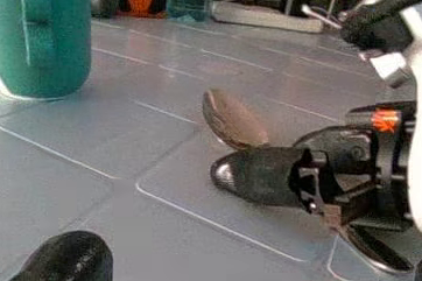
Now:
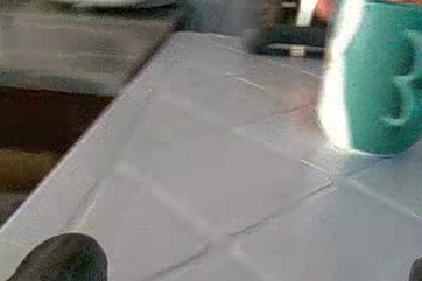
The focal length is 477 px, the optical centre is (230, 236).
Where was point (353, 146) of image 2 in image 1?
[11, 92]
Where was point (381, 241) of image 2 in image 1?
out of view
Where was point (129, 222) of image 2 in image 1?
out of view
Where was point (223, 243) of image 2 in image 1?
out of view
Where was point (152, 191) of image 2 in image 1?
out of view
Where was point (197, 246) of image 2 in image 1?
out of view
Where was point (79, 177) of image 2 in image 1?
out of view
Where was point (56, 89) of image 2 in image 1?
out of view
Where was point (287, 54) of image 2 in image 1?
hidden
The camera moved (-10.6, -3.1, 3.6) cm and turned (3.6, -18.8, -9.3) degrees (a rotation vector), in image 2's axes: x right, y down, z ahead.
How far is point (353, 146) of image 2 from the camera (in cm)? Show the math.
Same point in image 1: (11, 92)
Lens distortion: small
Without the rotation = (11, 92) rotated by (-3.6, 18.8, 9.3) degrees = (203, 116)
Shift in x = 203 - 353 = -150 px
Pixels from centre = 203 - 230 = -27 px
Depth = (focal length * move right - pixels from centre * move ahead) / shift = (477 * (-10.6) - (-27) * 3.6) / (-150) = (-5056.2 - (-97.2)) / (-150) = -4959 / (-150) = 33.1 cm
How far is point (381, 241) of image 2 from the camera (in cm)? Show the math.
Same point in image 1: out of view, so can't triangulate
Estimated depth: about 23.2 cm
